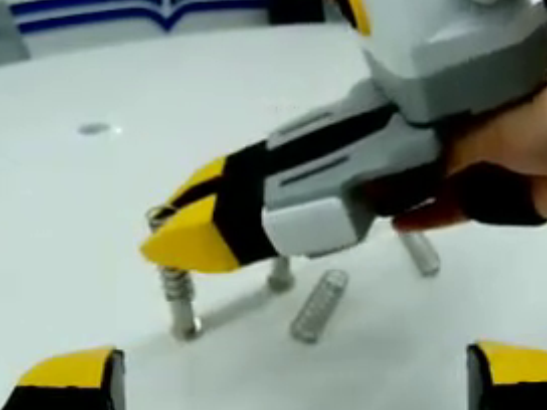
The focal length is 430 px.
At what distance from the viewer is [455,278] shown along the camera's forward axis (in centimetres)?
26.6

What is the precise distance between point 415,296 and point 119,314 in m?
0.179

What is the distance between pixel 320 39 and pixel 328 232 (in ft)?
3.464

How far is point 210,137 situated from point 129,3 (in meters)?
1.957

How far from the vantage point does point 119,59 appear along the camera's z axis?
837mm

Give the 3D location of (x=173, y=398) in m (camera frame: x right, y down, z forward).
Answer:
(-0.048, 0.096, 0.189)

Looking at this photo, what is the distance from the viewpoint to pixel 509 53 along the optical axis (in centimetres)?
11.5

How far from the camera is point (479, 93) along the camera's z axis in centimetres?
12.3

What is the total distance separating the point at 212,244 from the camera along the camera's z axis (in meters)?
0.164

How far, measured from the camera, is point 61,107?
553 mm

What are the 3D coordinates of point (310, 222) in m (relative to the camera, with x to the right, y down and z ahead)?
(0.012, 0.006, 0.143)

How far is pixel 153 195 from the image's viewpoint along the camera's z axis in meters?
0.355

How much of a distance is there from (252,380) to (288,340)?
33 mm

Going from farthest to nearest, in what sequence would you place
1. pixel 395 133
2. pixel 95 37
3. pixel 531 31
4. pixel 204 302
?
pixel 95 37, pixel 204 302, pixel 395 133, pixel 531 31

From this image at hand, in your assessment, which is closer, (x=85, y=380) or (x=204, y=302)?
(x=85, y=380)

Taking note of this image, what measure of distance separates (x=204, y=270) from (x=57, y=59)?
918 millimetres

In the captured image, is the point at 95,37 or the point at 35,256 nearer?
the point at 35,256

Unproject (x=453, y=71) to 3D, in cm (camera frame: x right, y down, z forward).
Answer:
(5.6, -4.0, 11.9)

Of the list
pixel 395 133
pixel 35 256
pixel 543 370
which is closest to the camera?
pixel 543 370

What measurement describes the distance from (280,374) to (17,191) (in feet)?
0.971

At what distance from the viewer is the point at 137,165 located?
40.2cm

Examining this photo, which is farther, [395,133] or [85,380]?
[395,133]

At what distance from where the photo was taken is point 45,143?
44.2 centimetres
